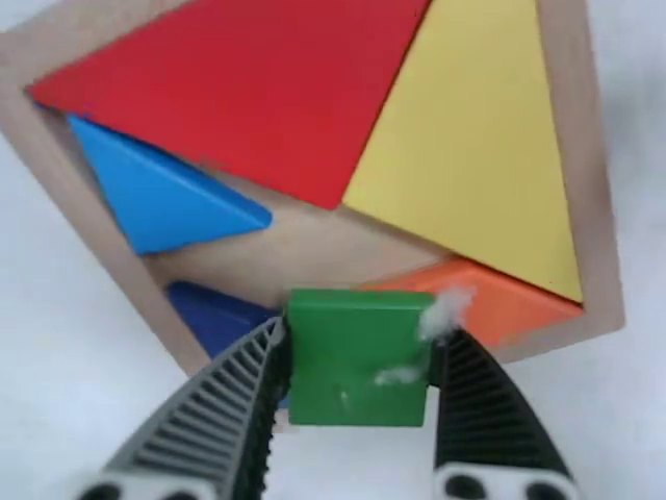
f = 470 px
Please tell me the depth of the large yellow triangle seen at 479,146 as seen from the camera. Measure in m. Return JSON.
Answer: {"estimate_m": 0.104}
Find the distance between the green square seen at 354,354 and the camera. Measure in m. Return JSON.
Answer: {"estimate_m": 0.118}
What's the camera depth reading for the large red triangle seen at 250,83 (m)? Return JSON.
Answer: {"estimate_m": 0.097}
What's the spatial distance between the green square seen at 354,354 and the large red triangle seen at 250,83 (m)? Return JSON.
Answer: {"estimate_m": 0.068}
